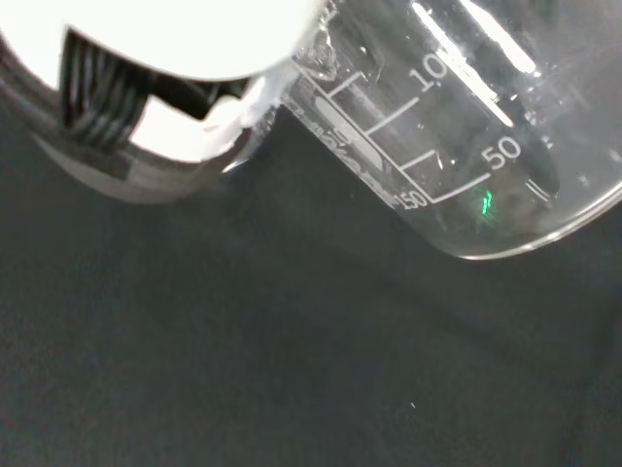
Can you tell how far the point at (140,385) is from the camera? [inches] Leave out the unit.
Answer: 9.7
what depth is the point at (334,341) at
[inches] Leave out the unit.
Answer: 10.5
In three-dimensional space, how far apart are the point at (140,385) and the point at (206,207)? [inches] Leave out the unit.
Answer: 3.1
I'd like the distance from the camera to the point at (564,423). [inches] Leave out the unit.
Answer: 11.2
